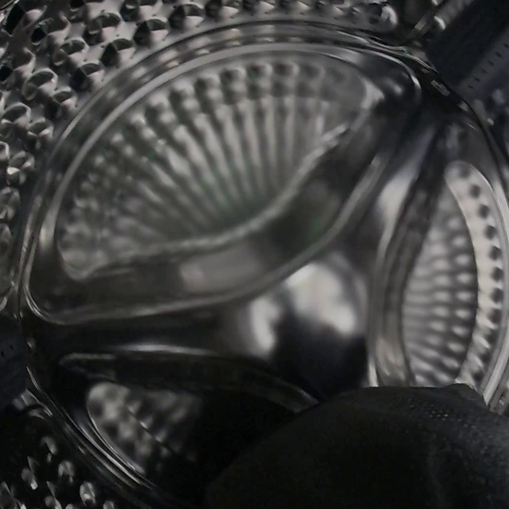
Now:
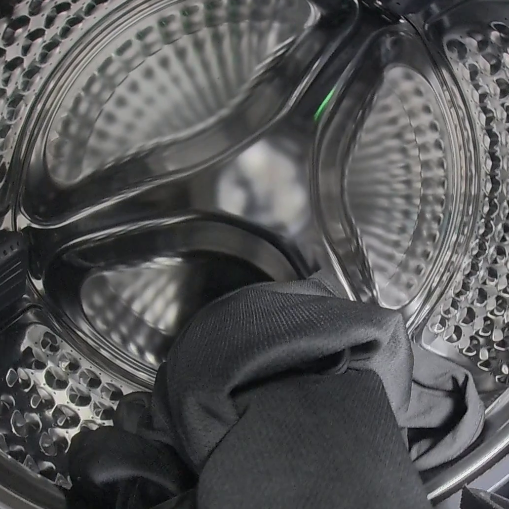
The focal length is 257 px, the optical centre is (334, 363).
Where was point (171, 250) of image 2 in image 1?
[190, 382]
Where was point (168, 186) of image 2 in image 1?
[189, 311]
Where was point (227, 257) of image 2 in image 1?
[258, 401]
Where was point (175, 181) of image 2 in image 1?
[198, 306]
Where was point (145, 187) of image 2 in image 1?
[163, 306]
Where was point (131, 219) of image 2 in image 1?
[144, 340]
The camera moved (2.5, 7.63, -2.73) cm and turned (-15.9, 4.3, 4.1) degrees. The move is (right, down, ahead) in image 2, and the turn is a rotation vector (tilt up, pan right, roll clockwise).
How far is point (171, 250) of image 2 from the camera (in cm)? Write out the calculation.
In image 1: (190, 382)
Lens distortion: too large to triangulate
Depth by eye ≈ 19.7 cm
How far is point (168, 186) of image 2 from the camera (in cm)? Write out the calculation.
In image 1: (189, 311)
Lens distortion: too large to triangulate
Depth by eye ≈ 16.0 cm
